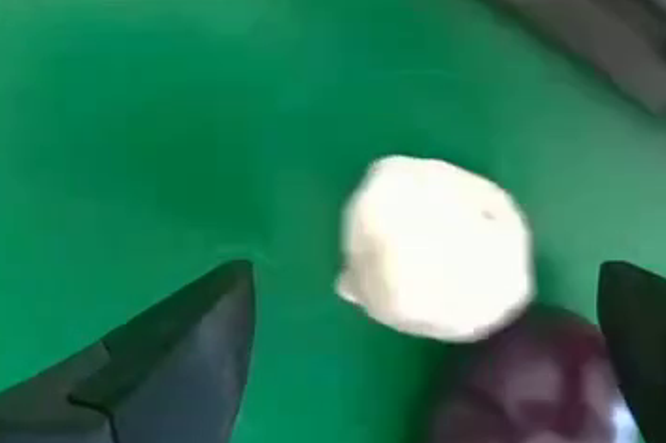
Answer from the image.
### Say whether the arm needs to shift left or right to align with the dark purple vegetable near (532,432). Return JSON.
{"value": "right"}

